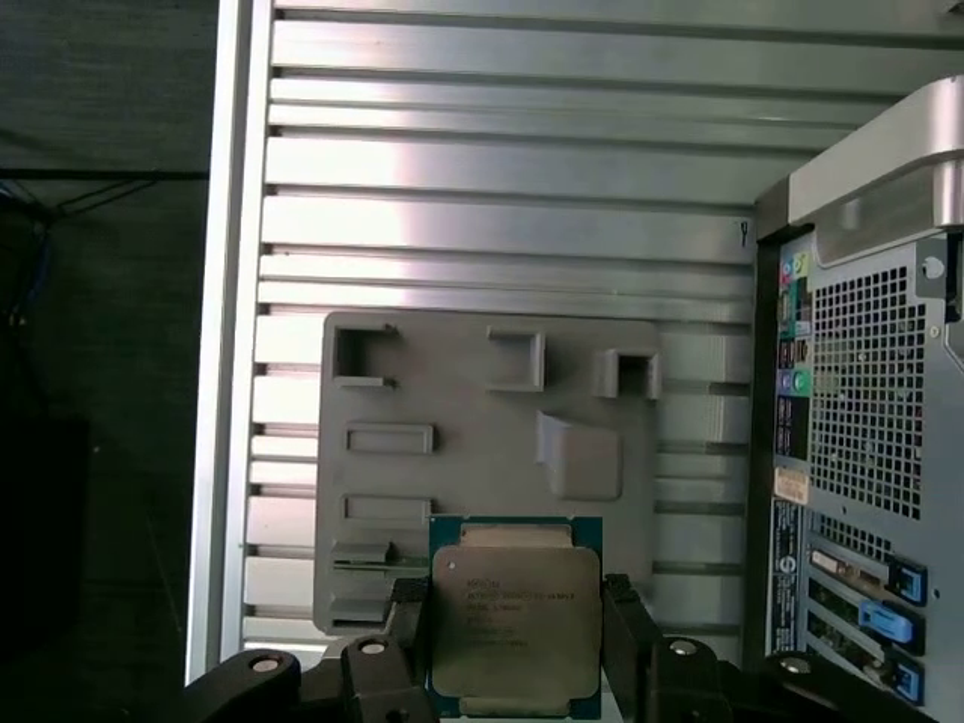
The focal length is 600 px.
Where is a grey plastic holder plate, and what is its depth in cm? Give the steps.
Location: (457, 413)
Edge pixels: (319, 470), (650, 481)
Apparent size = sqrt((650 - 319)^2 + (481 - 470)^2) = 331 px
True size ≈ 21.4 cm
Depth = focal length * true size / apparent size = 600 * 21.4 / 331 = 38.8 cm
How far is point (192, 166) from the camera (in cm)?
126.1
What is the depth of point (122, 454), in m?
1.24
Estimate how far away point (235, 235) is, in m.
0.40
